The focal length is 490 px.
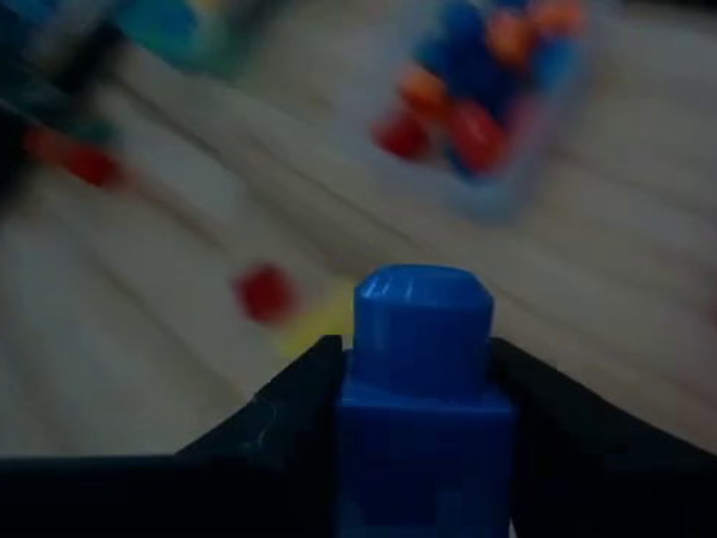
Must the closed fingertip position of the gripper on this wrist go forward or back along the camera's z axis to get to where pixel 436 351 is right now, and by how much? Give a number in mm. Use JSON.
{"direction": "back", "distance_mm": 26}

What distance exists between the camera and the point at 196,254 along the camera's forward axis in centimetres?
41.8

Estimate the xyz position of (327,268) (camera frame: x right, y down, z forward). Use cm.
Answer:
(-2.2, 0.0, 35.7)

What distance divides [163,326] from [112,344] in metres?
0.06

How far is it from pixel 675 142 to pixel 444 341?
28.2cm

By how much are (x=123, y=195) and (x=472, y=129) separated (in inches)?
14.39

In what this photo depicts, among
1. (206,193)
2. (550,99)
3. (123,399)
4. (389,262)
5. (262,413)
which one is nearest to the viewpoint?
(262,413)

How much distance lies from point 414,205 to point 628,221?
136 mm

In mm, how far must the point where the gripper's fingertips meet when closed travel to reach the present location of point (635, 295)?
211

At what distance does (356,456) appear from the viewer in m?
0.08

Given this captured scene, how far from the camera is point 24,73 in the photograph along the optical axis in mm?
568

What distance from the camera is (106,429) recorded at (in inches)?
15.38

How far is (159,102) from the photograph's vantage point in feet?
1.71

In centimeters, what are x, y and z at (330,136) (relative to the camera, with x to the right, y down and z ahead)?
(-2.2, -10.8, 40.2)

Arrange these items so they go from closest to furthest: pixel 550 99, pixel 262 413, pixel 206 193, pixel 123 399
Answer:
1. pixel 262 413
2. pixel 550 99
3. pixel 123 399
4. pixel 206 193

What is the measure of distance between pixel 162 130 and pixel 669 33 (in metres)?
0.45

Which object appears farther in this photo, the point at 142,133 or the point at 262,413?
the point at 142,133

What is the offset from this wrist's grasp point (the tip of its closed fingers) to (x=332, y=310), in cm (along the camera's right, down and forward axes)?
(-3.1, 0.8, 21.8)

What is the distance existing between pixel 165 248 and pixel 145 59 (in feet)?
0.87

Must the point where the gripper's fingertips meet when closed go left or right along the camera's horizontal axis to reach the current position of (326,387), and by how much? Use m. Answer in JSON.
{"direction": "left", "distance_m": 0.019}

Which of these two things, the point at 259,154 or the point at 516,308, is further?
the point at 259,154

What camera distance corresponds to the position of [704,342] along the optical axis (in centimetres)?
24.4

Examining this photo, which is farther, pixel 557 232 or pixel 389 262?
pixel 389 262

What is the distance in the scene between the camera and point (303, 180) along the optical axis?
0.40 metres

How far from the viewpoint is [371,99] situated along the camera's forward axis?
397mm

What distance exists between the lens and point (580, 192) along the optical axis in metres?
0.30

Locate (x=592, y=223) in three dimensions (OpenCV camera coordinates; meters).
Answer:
(0.141, -0.027, 0.289)
